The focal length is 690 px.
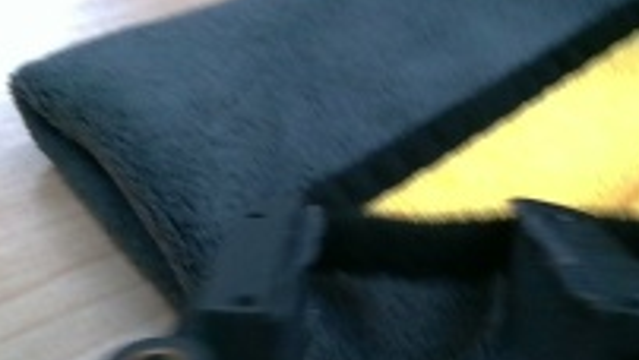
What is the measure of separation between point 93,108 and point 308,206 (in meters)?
0.057

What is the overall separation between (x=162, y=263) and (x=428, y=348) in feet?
0.196

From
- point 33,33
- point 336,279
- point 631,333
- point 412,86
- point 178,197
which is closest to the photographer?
point 631,333

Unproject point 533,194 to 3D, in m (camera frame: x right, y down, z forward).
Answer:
(0.046, 0.003, 0.148)

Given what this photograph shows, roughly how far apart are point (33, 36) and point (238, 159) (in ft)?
0.292

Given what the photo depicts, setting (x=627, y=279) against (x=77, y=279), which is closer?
(x=627, y=279)

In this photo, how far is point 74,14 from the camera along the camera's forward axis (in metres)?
0.205

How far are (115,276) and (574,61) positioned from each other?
12.3 cm

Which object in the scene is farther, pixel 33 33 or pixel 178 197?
pixel 33 33

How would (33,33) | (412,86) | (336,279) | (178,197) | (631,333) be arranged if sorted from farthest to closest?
(33,33), (412,86), (178,197), (336,279), (631,333)

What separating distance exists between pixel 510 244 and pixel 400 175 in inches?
1.58

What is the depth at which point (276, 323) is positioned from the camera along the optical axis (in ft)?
0.243

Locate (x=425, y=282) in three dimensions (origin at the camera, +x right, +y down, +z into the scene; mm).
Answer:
(18, 17, 112)

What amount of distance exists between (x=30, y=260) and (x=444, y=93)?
0.347ft

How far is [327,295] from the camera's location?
0.109 m

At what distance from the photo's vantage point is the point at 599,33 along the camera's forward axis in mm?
183

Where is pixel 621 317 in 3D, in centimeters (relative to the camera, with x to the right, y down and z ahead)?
(3.2, 1.5, 7.1)

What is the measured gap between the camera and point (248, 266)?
0.085 meters

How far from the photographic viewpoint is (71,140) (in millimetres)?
150

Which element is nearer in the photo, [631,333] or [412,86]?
[631,333]

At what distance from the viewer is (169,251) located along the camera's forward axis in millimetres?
132

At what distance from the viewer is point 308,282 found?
9.6 cm

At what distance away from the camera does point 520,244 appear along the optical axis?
0.326 feet
